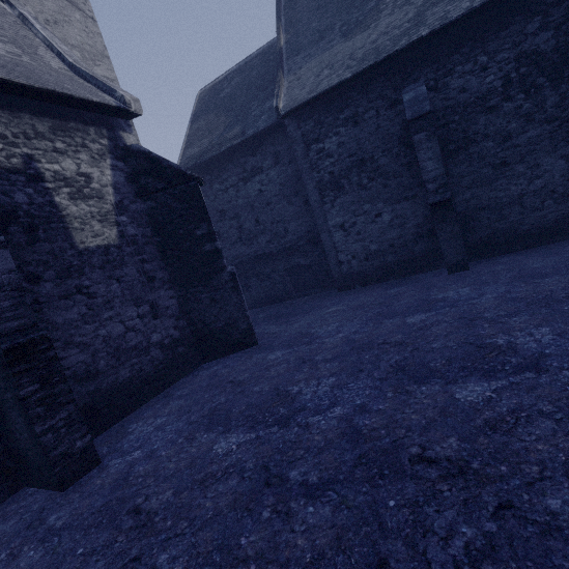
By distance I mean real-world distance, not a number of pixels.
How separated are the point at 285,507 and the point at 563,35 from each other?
12.5 metres

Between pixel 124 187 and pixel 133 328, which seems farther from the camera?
pixel 124 187

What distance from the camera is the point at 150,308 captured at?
8.29 m

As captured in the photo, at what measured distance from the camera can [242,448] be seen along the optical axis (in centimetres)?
449

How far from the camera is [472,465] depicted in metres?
2.95

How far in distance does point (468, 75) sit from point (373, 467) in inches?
439

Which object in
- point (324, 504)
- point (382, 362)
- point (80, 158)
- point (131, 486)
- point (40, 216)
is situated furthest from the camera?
point (80, 158)

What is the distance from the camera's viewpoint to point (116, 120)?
870cm

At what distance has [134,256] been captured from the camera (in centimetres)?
823

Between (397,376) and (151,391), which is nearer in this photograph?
(397,376)

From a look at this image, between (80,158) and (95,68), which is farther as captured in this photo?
(95,68)

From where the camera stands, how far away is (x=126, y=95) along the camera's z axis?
8422 millimetres

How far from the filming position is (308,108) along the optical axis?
39.1ft

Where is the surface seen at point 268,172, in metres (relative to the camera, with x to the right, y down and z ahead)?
(-0.63, -4.68, 13.91)

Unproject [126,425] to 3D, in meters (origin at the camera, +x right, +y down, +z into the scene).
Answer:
(-3.13, 2.81, 6.69)

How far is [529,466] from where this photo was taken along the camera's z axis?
2.74 m

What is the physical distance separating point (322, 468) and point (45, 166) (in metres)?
7.69

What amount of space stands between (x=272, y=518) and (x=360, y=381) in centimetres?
255

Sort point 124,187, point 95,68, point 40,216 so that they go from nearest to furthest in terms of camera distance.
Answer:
point 40,216 → point 124,187 → point 95,68

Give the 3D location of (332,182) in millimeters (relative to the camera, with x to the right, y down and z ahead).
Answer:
(1773, -3740, 12194)

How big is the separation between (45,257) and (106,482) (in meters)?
4.32

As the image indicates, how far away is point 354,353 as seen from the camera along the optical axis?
21.0 ft

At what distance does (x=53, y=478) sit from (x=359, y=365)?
16.4 feet
